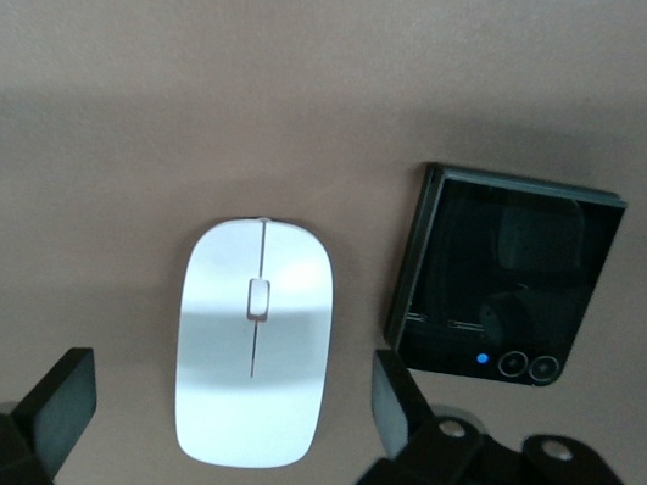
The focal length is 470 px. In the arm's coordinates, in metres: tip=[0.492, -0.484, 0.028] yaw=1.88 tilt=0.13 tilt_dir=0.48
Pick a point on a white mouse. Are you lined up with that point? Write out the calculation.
White mouse: pixel (256, 357)
Where the gripper would land: (235, 353)
Error right in the picture ≈ 0.008 m
Error up in the picture ≈ -0.001 m
Picture right, in the arm's axes = (cos(yaw), sin(yaw)) = (cos(1.88), sin(1.88)) = (-0.304, 0.953)
Picture up, in the arm's axes = (-sin(yaw), cos(yaw)) = (-0.953, -0.304)
Move = error right · picture right + error up · picture up = 0.008 · (-0.304, 0.953) + (-0.001) · (-0.953, -0.304) = (-0.001, 0.008) m
Target = tip + move = (0.492, -0.484) + (-0.001, 0.008) = (0.491, -0.476) m
Distance to move = √((-0.001)² + 0.008²) = 0.008 m
Lined up (within 0.02 m)? 0.008 < 0.02, so yes
